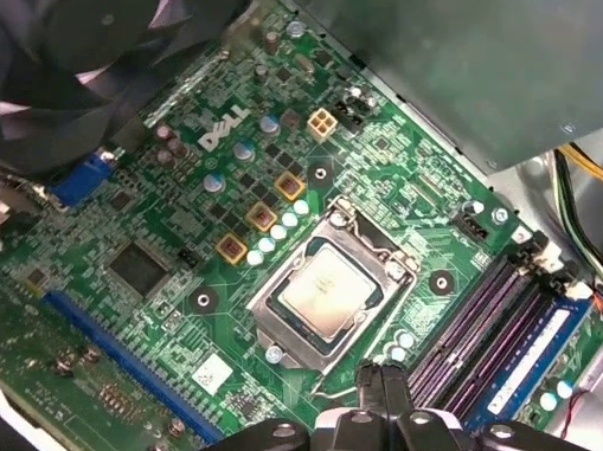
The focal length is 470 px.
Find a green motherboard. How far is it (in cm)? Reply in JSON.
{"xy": [200, 223], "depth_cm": 20.5}
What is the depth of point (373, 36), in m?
0.21
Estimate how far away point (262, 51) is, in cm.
22.1
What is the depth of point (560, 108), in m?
0.16
